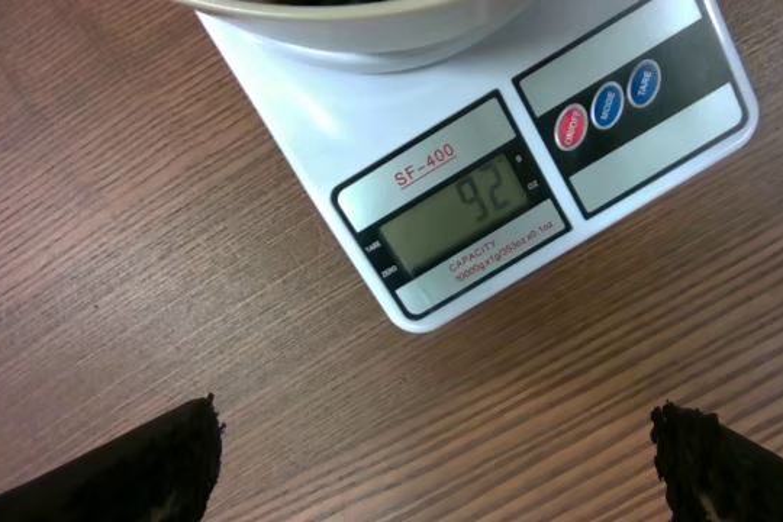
Input: How wide should I open the fingers to get around the display at 485,197? Roughly is fine.
Output: ~0.02 m
Input: What is the longest dimension of the display at 485,197? Roughly is fine.
Output: ~0.05 m
